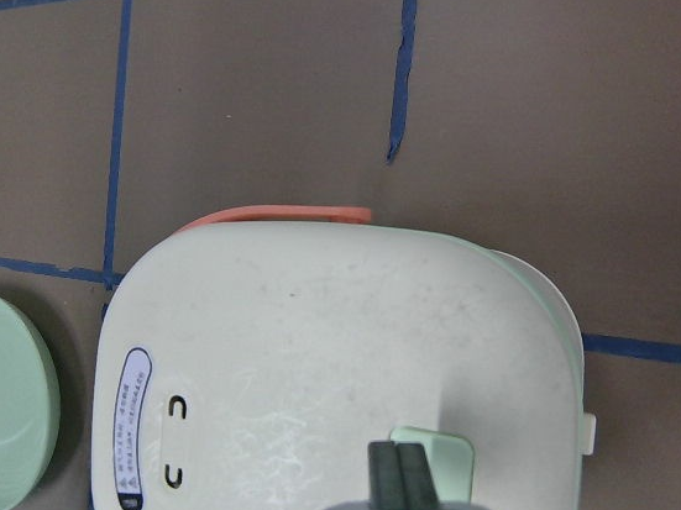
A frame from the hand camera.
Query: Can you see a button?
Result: yes
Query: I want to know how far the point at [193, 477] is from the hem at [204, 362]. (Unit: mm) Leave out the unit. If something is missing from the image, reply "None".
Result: None
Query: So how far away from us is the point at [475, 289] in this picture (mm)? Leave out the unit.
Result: 173
